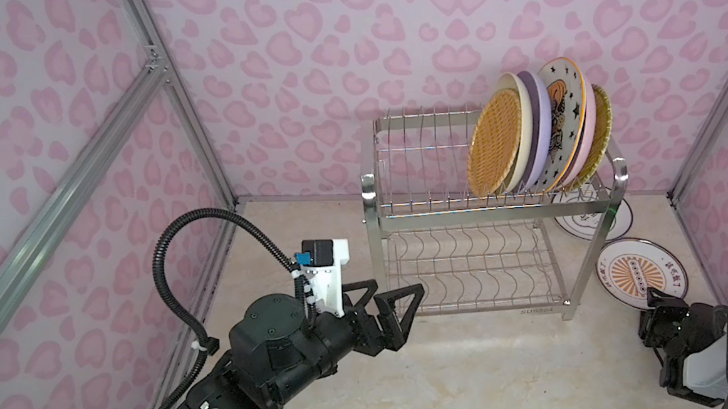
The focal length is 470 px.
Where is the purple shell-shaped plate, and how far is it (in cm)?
(542, 114), 67.6 cm
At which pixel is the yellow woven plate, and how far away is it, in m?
(604, 134), 0.700 m
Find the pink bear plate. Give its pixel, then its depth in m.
(589, 139), 0.680 m
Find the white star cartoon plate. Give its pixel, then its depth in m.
(564, 79), 0.742 m
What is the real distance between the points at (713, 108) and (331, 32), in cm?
85.6
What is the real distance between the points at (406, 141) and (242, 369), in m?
0.763
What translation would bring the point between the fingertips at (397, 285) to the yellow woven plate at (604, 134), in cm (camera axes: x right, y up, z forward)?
30.5, 21.8, 7.2
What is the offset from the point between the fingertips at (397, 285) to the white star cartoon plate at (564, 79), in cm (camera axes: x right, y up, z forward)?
25.6, 31.5, 11.4
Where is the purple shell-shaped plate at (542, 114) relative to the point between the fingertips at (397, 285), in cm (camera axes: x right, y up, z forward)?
20.5, 24.1, 4.8
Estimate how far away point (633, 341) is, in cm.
96.8
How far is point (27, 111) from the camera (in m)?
0.667
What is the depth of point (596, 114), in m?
0.686
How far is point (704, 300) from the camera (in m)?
1.037
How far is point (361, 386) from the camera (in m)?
0.908
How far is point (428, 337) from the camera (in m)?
0.972
